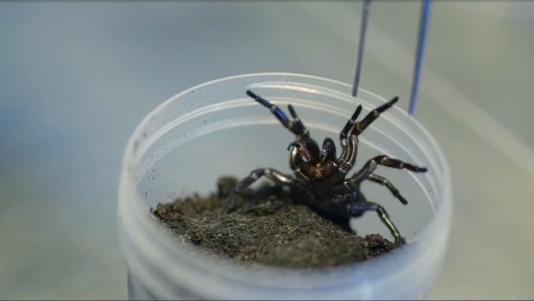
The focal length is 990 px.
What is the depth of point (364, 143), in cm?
22.0
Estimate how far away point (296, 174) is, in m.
0.22
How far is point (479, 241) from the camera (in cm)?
26.5
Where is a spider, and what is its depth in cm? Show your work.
Position in the image: (329, 171)
Edges: (255, 169), (405, 198)
Apparent span = sqrt((405 - 255)^2 + (198 - 169)^2) = 153 px
True span: about 3.3 cm
Distance = focal length * true span / apparent span = 990 * 3.3 / 153 = 21.4 cm
